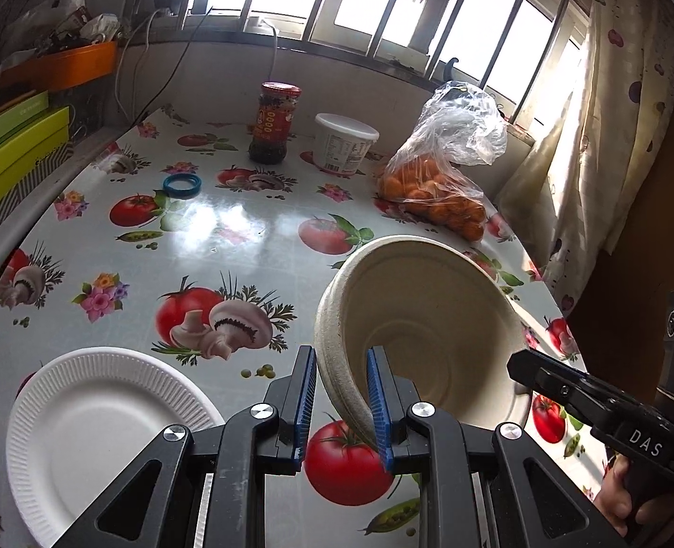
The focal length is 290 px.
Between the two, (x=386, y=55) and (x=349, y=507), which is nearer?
(x=349, y=507)

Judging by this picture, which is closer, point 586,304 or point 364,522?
point 364,522

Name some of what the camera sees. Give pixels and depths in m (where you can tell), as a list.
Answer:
- white tub (345, 144): 0.452 m
- red-lidded jar (274, 125): 0.411 m
- white ribbed paper plate (100, 418)
- blue ring (181, 185)
- beige paper bowl (435, 333): 0.182 m
- curtain (600, 130)

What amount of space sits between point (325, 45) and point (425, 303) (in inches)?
22.60

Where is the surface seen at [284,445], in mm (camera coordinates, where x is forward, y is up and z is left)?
(70, -48, 15)

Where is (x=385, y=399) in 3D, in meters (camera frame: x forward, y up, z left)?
(0.084, -0.039, -0.015)

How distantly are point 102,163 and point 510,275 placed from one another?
690 mm

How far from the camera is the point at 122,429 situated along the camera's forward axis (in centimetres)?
13.6

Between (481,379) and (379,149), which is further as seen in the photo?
(379,149)

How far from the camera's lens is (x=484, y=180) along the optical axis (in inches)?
27.62

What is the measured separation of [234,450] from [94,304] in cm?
23.1

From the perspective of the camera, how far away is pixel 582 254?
1.669 feet

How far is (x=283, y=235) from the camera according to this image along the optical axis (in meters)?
0.329

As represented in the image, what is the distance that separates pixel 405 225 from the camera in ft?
1.421

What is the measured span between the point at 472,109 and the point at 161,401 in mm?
513

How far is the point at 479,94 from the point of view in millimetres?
344

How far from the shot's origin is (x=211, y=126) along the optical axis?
53.6 cm

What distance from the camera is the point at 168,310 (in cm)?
21.6
